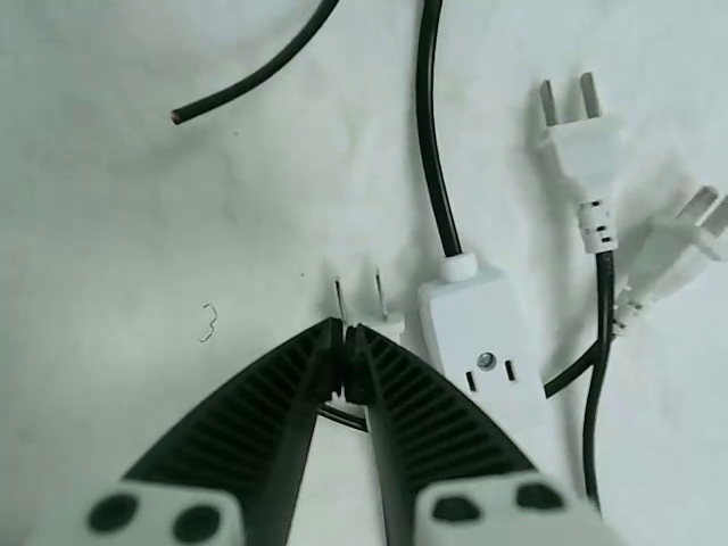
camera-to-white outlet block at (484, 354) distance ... 15 cm
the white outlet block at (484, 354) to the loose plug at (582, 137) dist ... 7 cm
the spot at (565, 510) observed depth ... 7 cm
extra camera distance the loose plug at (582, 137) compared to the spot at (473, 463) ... 7 cm
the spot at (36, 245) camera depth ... 16 cm
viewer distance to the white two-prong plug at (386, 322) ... 17 cm
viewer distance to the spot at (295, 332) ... 17 cm
